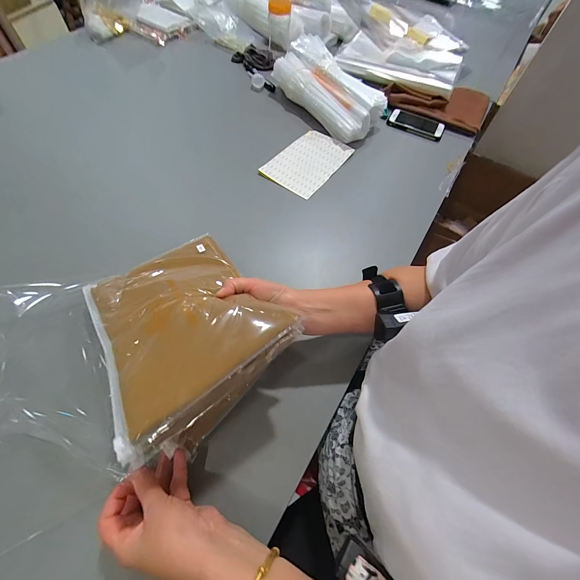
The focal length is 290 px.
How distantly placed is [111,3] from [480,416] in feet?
3.957

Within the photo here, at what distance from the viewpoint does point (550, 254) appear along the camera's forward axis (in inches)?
7.39

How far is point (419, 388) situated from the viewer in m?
0.245

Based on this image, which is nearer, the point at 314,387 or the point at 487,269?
the point at 487,269

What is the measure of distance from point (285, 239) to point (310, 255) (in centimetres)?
10.4

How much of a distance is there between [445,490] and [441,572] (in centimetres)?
4.3

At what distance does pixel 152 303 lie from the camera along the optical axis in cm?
36.3

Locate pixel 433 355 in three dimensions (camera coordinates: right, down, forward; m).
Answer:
(0.119, 0.054, 0.236)

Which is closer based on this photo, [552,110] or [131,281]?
[131,281]

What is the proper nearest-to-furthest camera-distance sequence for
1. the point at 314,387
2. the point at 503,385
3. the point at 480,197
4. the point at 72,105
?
the point at 503,385, the point at 314,387, the point at 72,105, the point at 480,197

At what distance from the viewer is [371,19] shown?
0.865 m

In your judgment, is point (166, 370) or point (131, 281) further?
point (131, 281)

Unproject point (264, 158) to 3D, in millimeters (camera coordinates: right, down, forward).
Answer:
(-74, -376, 813)

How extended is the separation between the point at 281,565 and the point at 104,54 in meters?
1.113

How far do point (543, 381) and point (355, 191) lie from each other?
2.190ft

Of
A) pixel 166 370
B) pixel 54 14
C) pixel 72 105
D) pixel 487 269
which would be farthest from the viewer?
pixel 54 14

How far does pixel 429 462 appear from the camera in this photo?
21.8cm

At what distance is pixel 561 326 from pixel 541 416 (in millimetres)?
53

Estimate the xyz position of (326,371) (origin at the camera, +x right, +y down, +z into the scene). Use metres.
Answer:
(0.055, 0.121, 0.425)

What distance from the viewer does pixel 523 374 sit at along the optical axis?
0.174 meters

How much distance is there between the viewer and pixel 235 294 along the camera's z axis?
37.2 cm

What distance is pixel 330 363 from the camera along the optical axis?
430mm

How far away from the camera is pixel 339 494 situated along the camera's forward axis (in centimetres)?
36.2
